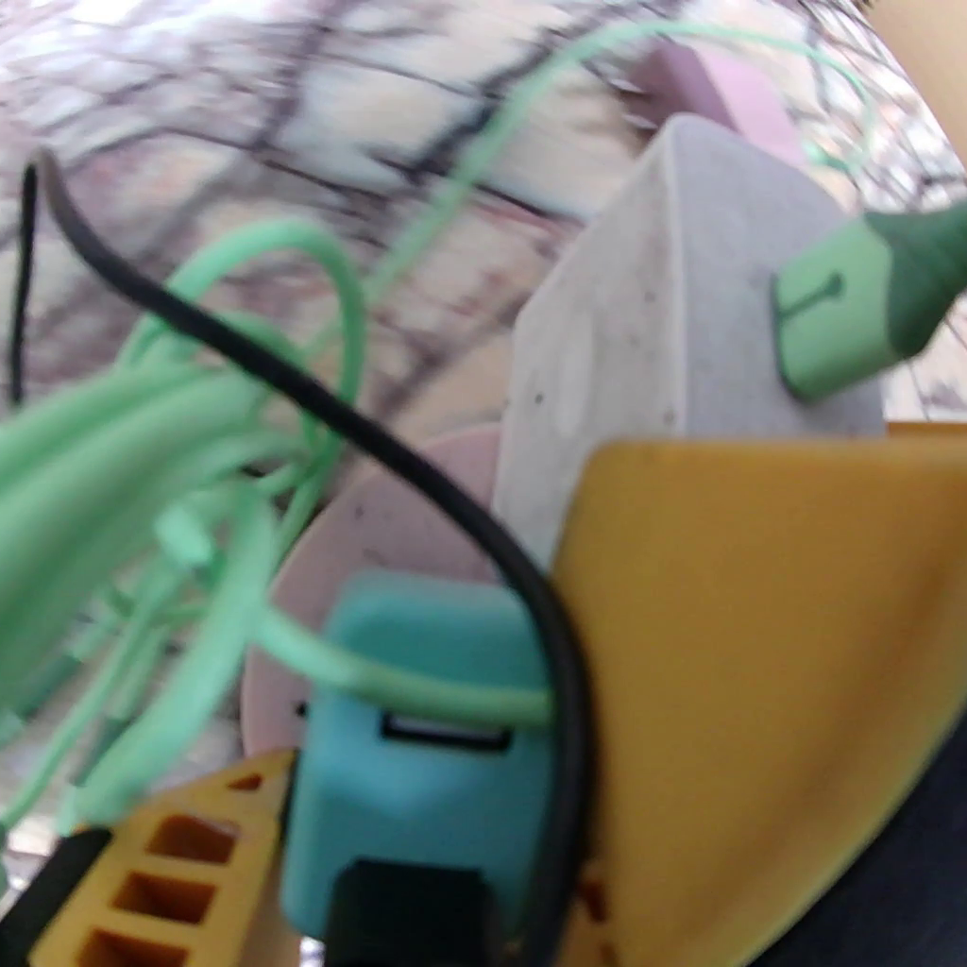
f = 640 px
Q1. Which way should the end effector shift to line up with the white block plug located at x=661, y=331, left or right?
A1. Right.

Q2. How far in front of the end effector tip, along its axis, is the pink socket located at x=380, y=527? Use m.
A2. 0.031 m.

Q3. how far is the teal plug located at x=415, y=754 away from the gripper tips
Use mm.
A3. 42 mm.

